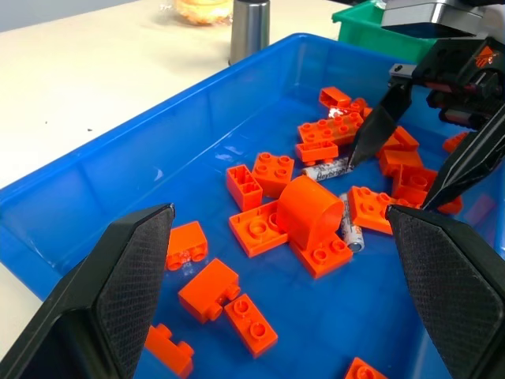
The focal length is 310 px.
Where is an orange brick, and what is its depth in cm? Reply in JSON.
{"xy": [258, 335], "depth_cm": 16.0}
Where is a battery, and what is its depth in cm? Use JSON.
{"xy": [351, 232], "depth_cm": 21.0}
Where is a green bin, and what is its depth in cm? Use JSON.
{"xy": [361, 31], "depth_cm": 35.5}
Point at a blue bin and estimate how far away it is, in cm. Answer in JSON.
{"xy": [170, 154], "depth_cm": 24.3}
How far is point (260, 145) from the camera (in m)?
0.289
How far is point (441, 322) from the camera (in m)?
0.074
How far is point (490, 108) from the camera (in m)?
0.191
